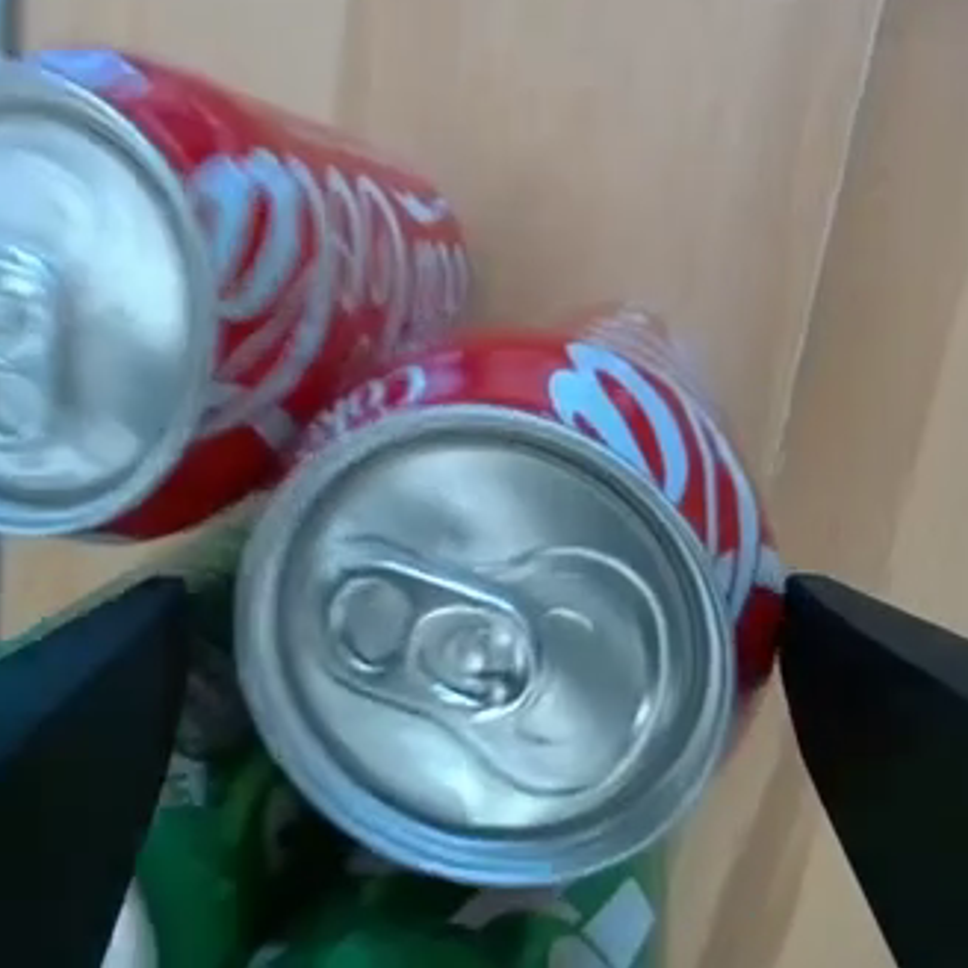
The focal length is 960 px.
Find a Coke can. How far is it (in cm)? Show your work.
Position in the image: (512, 574)
Edges: (269, 747), (745, 475)
Span in pixels = √((745 - 269)² + (747 - 475)²) = 548 px
Real span ≈ 6.3 cm
Distance from the camera = focal length · real span / span in pixels = 960 · 6.3 / 548 = 11.0 cm
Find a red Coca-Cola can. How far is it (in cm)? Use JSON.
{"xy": [131, 258], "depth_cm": 10.9}
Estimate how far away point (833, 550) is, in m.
0.251
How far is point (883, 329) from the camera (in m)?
0.237
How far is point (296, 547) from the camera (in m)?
0.109
